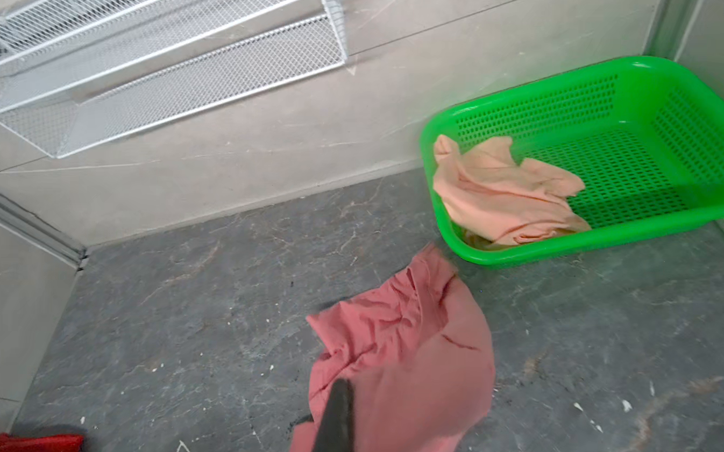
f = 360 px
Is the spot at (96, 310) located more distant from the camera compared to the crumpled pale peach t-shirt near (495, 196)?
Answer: yes
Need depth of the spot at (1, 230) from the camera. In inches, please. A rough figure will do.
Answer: Around 28 in.
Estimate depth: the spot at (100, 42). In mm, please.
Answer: That's 412 mm.
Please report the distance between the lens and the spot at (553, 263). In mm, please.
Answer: Roughly 507 mm from the viewpoint.
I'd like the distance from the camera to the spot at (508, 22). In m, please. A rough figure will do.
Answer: I'd estimate 0.49 m.
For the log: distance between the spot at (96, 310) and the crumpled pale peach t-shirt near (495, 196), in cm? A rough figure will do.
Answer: About 75 cm, straight-line.
